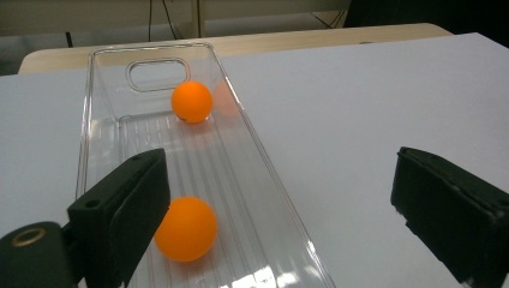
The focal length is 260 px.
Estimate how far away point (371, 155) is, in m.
0.266
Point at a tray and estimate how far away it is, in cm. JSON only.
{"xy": [262, 255], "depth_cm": 18.7}
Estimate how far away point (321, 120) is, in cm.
29.5
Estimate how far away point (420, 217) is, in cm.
7.9
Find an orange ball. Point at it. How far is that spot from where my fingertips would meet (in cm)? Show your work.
Where the fingertips would meet: at (276, 161), depth ≈ 11.4 cm
Orange ball: at (191, 96), depth ≈ 24.1 cm
Ahead = object depth - fingertip depth = 24.1 - 11.4 = 12.7 cm
Right of the fingertips ≈ -6.8 cm
Down from the fingertips ≈ -5.2 cm
Total distance = √(ahead² + right² + down²) = √(12.7² + (-6.8)² + (-5.2)²) = 15.3 cm
